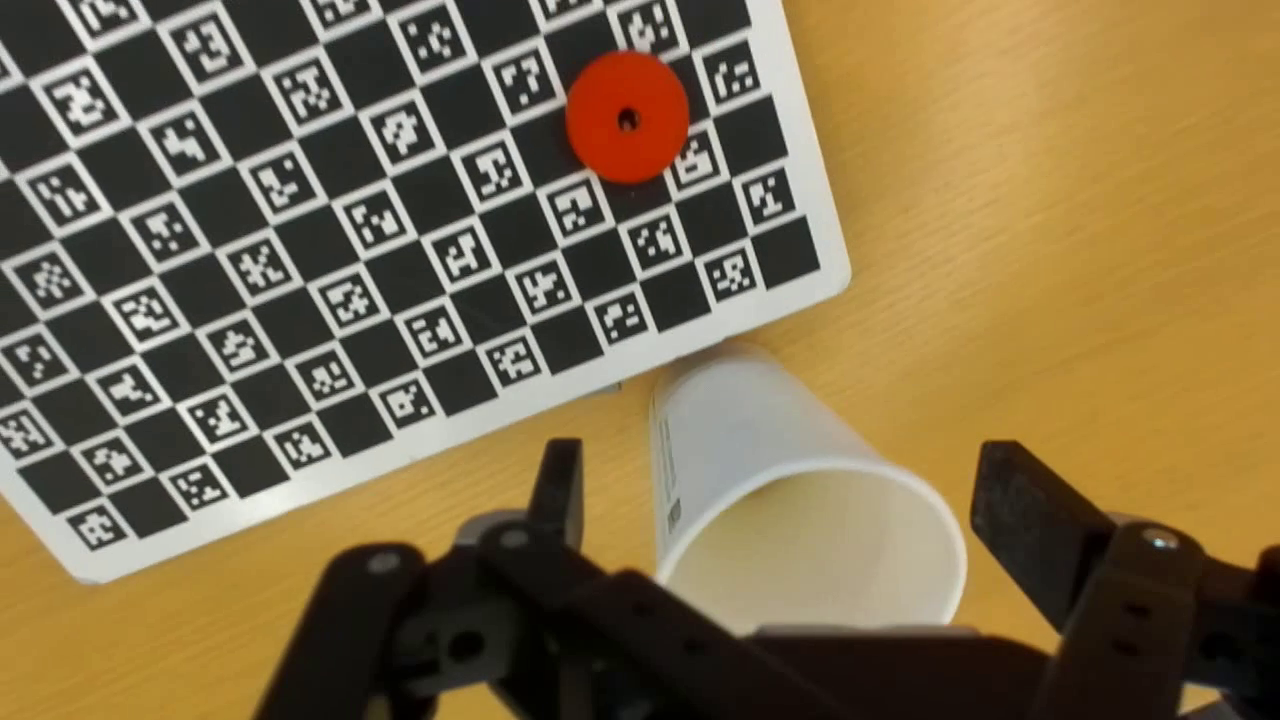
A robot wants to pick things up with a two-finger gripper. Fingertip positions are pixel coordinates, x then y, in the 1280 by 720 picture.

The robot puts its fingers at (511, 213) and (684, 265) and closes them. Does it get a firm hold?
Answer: No

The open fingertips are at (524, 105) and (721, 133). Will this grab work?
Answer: Yes

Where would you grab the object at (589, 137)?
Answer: [[583, 204], [671, 21]]

